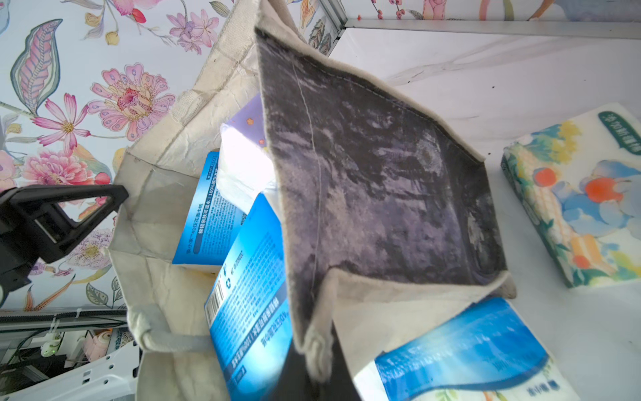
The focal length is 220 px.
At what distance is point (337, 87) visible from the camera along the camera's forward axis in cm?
15.1

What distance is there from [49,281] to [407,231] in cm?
81.5

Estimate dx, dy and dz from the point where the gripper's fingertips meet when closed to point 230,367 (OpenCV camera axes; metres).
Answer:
(-0.061, 0.068, 0.068)

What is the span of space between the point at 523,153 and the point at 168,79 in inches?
24.68

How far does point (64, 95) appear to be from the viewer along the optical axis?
16.59 inches

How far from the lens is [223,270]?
0.185 meters

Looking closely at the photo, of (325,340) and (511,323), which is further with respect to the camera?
(511,323)

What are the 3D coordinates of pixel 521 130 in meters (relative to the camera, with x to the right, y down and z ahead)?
(0.264, -0.072, 0.283)

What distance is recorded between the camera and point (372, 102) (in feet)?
0.553

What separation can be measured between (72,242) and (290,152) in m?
0.274

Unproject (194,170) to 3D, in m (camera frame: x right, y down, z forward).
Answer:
(-0.149, -0.026, 0.282)

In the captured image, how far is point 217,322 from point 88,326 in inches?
28.33

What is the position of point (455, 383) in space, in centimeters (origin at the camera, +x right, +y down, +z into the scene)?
(11.5, 14.3, 18.0)

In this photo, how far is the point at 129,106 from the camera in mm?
480

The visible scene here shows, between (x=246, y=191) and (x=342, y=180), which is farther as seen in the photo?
(x=246, y=191)

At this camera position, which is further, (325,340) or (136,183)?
(136,183)

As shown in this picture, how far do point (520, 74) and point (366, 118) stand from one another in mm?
299

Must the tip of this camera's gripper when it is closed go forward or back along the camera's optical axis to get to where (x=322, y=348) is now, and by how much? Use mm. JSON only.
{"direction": "back", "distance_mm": 27}

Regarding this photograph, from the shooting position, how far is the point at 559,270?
22.9 centimetres

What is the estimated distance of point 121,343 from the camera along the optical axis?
66.8 cm

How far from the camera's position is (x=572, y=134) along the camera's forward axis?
0.686 feet

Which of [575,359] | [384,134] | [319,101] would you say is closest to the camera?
[319,101]

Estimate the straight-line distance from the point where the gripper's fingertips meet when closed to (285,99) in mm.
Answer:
100

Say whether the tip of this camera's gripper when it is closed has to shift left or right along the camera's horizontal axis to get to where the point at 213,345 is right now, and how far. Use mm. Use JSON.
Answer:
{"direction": "left", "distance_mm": 84}

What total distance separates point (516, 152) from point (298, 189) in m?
0.254

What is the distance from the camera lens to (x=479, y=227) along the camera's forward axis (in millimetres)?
231

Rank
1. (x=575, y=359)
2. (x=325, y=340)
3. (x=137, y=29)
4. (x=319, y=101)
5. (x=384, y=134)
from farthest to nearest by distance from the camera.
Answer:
(x=137, y=29) → (x=575, y=359) → (x=384, y=134) → (x=319, y=101) → (x=325, y=340)
